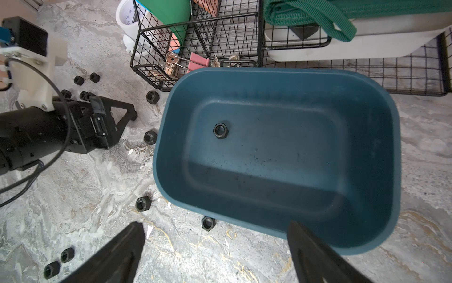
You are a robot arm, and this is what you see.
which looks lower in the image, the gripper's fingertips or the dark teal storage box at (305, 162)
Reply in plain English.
In the image, the gripper's fingertips appear lower than the dark teal storage box at (305, 162).
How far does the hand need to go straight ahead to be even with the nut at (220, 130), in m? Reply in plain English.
To be level with the nut at (220, 130), the gripper must still advance 0.171 m.
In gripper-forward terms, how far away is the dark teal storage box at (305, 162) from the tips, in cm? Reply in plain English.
The approach-axis offset between the TCP and the dark teal storage box at (305, 162) is 11.8 cm.
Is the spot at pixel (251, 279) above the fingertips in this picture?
No.
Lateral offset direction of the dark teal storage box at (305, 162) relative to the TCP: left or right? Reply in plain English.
For alignment with the dark teal storage box at (305, 162), the direction of travel is right.
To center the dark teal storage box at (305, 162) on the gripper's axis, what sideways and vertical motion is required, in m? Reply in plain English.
The alignment correction needed for the dark teal storage box at (305, 162) in gripper coordinates is 0.118 m to the right and 0.034 m down.
